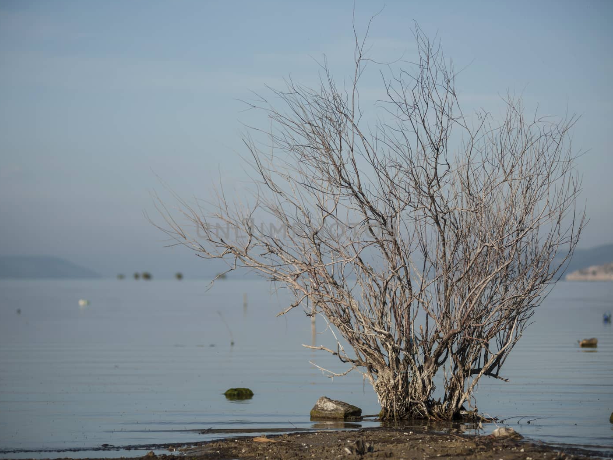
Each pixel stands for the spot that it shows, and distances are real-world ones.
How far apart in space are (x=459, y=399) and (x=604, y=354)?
16592mm

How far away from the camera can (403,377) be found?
1250 centimetres

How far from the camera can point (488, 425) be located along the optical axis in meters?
12.4

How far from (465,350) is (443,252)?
1.83 m

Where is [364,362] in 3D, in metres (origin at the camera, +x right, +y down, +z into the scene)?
(1.03, 2.36, 12.66)

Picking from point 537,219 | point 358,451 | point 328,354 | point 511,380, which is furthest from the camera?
point 328,354

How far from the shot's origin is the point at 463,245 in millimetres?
12114

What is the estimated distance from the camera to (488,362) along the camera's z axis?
12.4 m

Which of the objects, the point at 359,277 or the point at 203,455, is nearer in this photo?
the point at 203,455

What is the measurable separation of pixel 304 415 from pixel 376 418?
1.87 meters

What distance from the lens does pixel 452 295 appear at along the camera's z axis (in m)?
12.2

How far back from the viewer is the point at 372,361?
40.8ft

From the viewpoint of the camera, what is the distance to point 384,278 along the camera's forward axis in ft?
39.5

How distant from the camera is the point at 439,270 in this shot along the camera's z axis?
12.3 m

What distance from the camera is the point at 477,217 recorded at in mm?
12014

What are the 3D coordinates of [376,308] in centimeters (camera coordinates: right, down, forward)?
(120, 135, 1223)

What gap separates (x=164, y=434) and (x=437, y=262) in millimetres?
5769

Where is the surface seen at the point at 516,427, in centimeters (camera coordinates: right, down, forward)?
(372, 350, 1265)

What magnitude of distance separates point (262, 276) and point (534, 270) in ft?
15.5

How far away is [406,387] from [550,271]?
327 cm

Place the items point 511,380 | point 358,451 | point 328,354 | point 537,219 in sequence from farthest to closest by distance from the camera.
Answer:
point 328,354 → point 511,380 → point 537,219 → point 358,451

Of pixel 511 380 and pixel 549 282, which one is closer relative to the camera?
pixel 549 282

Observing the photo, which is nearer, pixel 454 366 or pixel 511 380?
pixel 454 366
